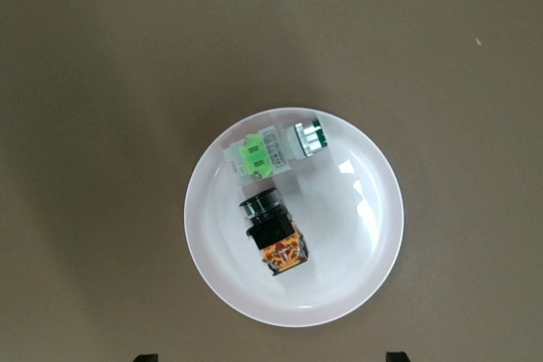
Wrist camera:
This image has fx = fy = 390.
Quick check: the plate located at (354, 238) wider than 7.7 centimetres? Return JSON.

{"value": true}

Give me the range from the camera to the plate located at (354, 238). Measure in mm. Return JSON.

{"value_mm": 332}

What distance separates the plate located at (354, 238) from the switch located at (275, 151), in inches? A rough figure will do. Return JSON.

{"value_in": 4}

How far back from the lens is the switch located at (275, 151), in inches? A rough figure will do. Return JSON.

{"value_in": 12}

